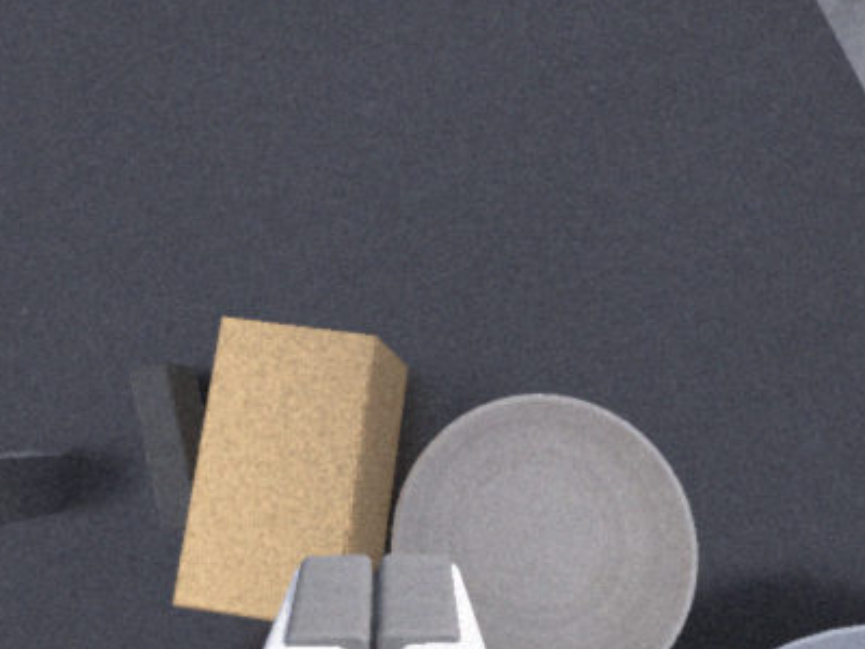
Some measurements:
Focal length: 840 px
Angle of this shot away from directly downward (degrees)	7
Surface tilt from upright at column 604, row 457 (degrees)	50
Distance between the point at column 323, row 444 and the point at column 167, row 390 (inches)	3.7
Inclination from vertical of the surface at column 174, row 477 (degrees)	90
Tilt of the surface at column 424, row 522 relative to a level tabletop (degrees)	46
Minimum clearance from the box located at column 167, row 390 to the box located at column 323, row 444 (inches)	0.7
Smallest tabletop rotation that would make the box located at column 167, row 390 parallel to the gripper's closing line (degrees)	75
